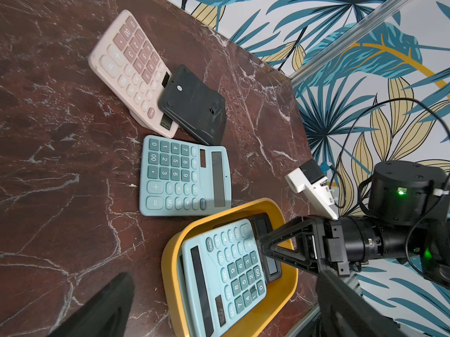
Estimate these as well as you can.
**Which is more near to the fingers, the storage box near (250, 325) or the pink calculator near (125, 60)?**
The storage box

